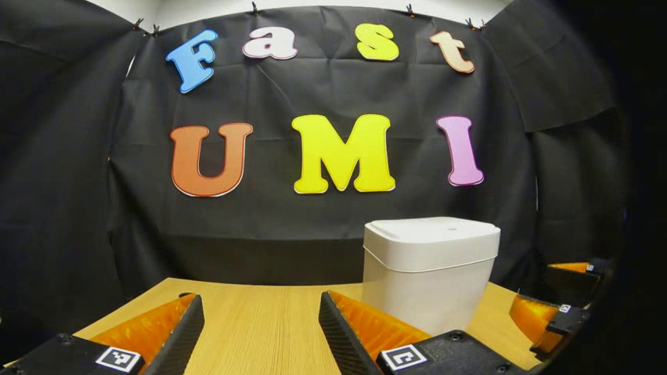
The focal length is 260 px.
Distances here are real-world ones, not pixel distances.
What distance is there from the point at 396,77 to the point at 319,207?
0.66m

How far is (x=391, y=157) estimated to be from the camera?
865 millimetres

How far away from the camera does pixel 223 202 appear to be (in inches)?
29.35

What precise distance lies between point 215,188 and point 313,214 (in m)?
0.34

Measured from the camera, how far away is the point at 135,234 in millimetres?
662

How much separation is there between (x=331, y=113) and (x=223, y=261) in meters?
0.68

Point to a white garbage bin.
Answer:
[430,272]

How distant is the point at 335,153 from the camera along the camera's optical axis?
0.84m

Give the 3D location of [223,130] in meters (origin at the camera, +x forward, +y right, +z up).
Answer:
(0.777, -0.367, 0.228)

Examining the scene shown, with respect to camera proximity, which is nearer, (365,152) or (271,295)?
(271,295)

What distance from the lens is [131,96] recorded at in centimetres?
68.3

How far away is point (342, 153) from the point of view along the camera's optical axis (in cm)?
84.2

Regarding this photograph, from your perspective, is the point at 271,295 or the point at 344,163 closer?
the point at 271,295

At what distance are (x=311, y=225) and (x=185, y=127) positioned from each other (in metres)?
0.59

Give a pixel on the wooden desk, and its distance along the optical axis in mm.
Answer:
(260, 368), 306 mm

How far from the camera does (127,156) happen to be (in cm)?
66.0

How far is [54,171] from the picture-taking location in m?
0.39

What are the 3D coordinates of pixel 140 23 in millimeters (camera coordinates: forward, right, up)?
(662, -816, 927)
